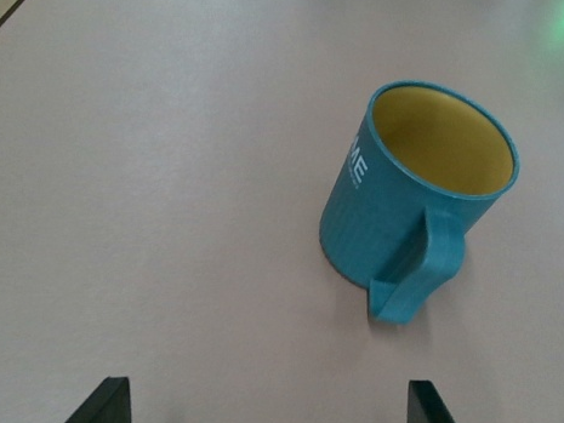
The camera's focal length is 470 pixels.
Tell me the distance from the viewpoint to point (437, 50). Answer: 0.467 m
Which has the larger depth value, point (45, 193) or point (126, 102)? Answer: point (126, 102)
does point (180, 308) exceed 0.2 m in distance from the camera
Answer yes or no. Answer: yes
